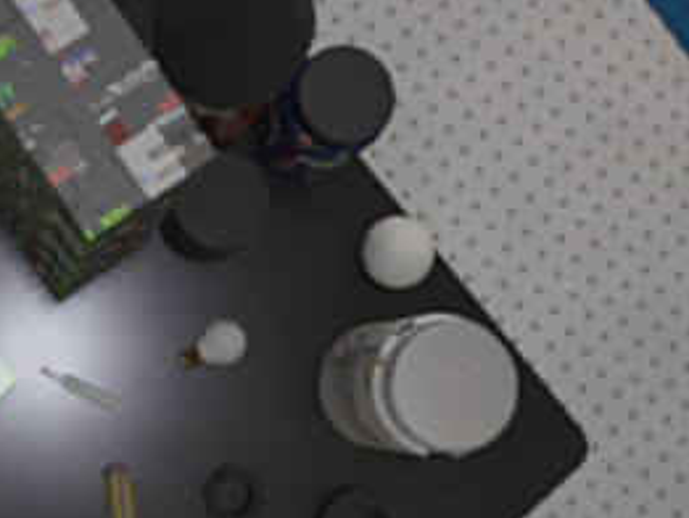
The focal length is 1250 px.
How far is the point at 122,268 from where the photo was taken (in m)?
0.741

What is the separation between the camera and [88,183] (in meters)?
0.420

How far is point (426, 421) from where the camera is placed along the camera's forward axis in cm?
63.3

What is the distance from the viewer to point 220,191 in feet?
2.228
